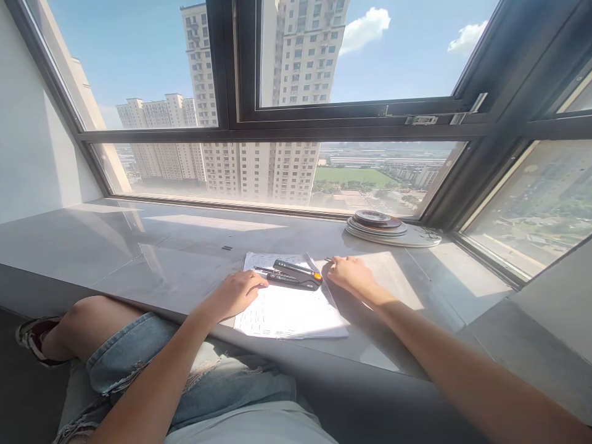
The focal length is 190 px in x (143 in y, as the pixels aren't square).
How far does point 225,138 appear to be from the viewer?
2.540 ft

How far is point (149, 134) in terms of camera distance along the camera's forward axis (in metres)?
0.772

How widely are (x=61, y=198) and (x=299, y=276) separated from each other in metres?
1.372

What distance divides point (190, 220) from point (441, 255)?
0.910 meters

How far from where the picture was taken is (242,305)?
37.8 cm

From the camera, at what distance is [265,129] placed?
2.433 feet

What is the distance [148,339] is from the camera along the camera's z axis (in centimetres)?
31.4

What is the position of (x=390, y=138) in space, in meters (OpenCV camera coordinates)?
(0.310, -0.380, 0.753)

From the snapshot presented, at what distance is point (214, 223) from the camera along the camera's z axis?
0.743m

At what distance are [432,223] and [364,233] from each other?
1.099ft

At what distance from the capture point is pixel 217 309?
33.6cm

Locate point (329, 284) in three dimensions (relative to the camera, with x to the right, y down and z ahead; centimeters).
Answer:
(7.5, 20.0, 49.7)

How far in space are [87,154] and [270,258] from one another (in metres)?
1.277

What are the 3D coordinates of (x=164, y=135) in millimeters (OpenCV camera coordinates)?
(-606, -539, 773)

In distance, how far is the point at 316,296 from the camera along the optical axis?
0.461m

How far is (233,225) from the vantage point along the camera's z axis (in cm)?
74.7
